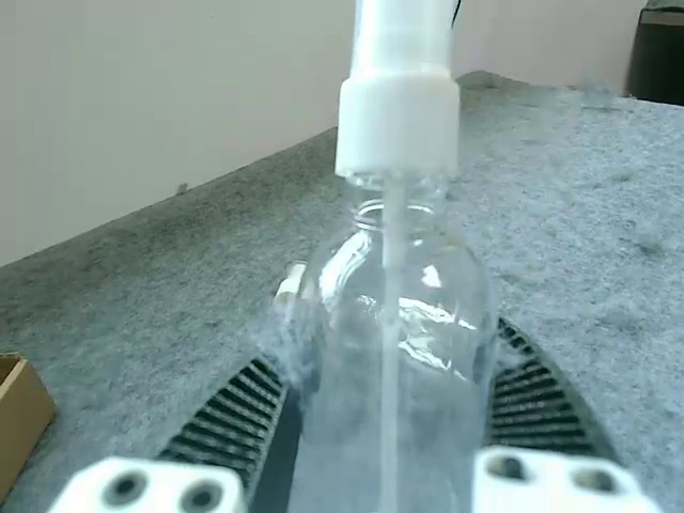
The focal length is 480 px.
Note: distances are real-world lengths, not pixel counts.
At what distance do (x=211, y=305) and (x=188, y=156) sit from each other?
20.8cm

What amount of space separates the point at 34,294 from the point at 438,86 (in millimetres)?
391

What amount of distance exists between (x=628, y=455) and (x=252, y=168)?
16.51 inches

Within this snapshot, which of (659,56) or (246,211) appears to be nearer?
(246,211)

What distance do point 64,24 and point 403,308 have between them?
0.416 metres

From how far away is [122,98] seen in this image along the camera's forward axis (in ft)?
1.403

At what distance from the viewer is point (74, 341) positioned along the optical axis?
32.5cm

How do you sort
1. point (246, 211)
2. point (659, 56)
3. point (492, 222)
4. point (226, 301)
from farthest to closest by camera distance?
point (659, 56) > point (246, 211) > point (492, 222) > point (226, 301)

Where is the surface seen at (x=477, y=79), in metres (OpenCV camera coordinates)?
(0.191, -0.250, 0.684)

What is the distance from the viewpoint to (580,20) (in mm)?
849

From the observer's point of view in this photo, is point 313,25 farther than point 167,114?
Yes

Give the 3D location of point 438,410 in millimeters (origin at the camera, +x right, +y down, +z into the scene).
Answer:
(19, 30, 94)

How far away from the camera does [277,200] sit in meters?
0.454

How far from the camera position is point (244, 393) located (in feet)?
0.319

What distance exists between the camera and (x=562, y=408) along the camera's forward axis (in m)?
0.087

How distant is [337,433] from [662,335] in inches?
10.00

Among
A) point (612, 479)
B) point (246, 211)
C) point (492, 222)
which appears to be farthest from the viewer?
point (246, 211)

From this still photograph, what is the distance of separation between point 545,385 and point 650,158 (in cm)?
44.2

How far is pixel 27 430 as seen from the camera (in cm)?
25.0

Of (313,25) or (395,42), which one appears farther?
(313,25)

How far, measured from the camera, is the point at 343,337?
9.4cm

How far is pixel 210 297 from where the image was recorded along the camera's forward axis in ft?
1.140

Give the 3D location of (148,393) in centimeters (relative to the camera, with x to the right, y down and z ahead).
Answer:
(-11.2, 7.9, 28.0)
